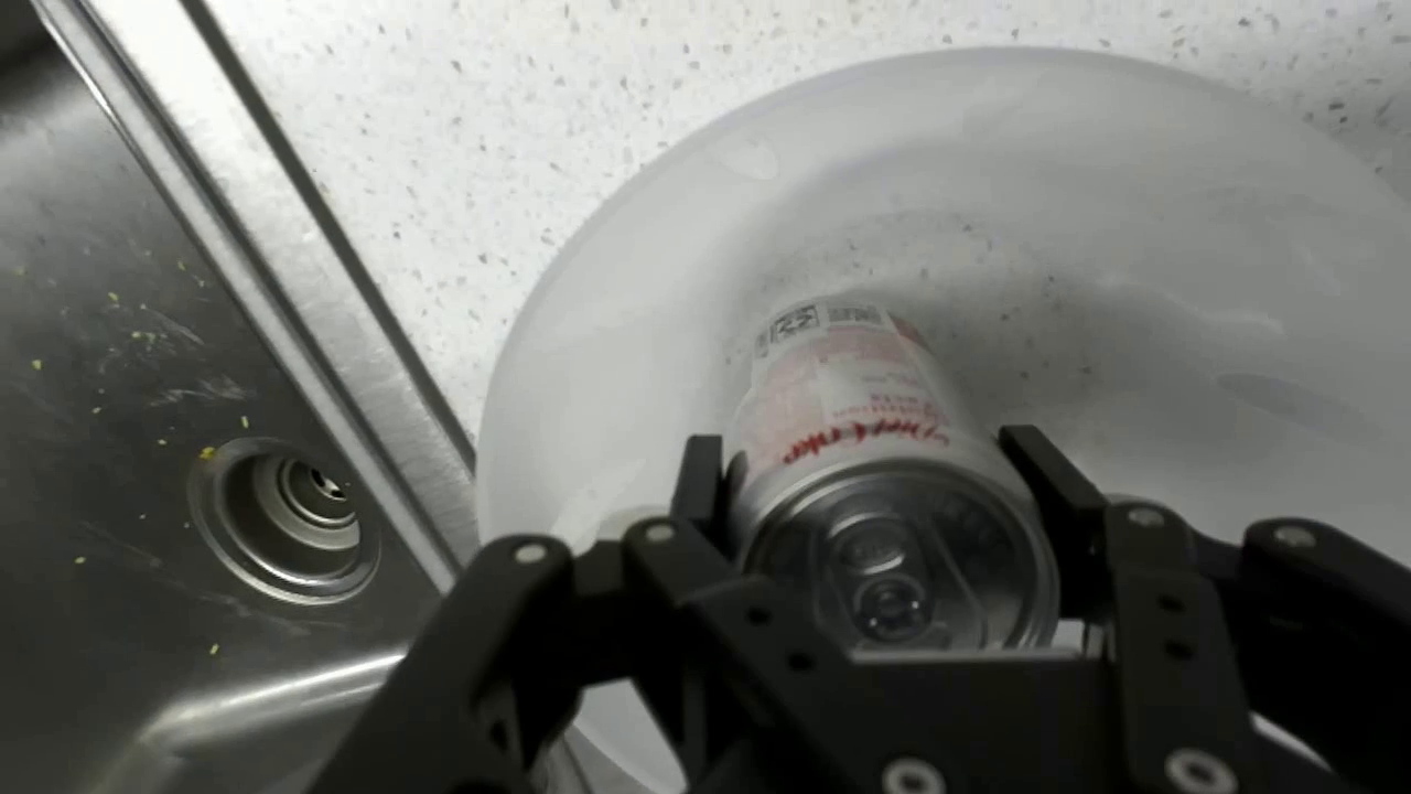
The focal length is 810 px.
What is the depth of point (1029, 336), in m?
0.239
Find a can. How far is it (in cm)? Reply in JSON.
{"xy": [884, 514], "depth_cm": 13.4}
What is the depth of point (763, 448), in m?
0.149
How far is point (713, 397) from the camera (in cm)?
24.3
